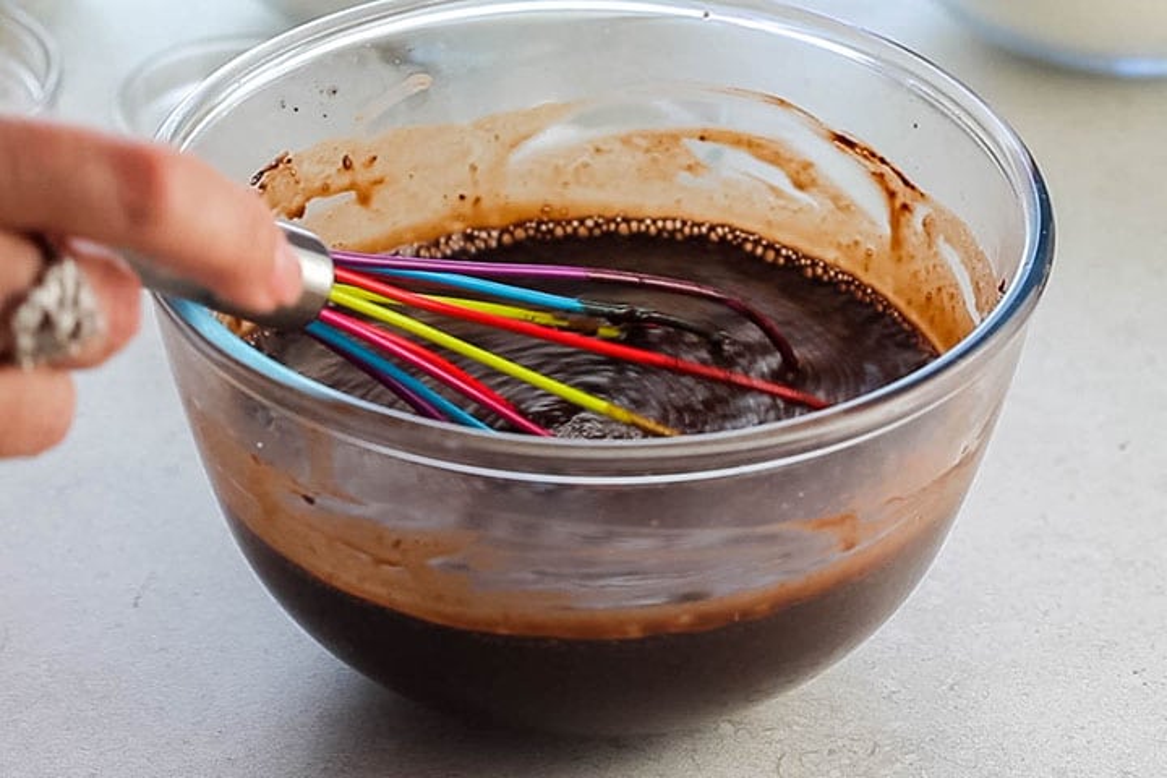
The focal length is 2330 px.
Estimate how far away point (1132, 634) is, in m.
0.62
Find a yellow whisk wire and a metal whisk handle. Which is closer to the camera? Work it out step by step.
Yellow whisk wire: pixel (495, 359), depth ≈ 54.2 cm
Metal whisk handle: pixel (271, 318), depth ≈ 48.9 cm
Compare the depths: 48.9 < 54.2
Closer: metal whisk handle
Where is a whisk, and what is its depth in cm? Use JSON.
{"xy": [493, 302], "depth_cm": 58.6}
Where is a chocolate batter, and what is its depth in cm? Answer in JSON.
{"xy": [746, 548], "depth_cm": 50.3}
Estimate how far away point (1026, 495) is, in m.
0.67
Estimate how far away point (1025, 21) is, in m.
0.86
